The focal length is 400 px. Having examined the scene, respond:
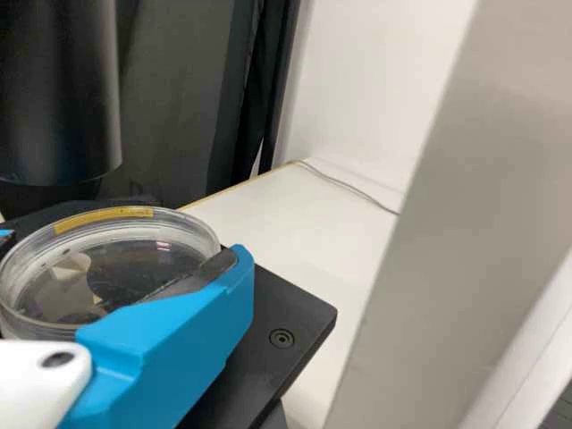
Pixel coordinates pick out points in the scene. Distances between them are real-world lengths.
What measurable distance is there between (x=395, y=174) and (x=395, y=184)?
0.02 m

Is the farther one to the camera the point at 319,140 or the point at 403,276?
the point at 319,140

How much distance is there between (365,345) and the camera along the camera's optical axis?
9.6 centimetres

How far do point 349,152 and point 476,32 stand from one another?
72.3cm

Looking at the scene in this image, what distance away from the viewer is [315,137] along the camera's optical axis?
0.80m

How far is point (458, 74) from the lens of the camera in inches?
2.55

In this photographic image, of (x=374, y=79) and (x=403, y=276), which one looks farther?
(x=374, y=79)

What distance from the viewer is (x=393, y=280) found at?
3.35 inches

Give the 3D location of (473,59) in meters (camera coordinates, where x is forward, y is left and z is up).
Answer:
(0.063, -0.029, 0.024)

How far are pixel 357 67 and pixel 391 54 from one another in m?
0.06

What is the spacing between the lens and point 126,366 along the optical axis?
6.7 centimetres

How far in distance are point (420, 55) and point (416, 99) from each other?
0.07 m

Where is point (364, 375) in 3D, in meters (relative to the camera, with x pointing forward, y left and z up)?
(0.100, -0.019, -0.040)

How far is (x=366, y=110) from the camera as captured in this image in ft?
2.38

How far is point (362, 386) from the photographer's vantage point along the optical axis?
10.2cm

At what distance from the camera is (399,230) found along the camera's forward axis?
8.0 centimetres
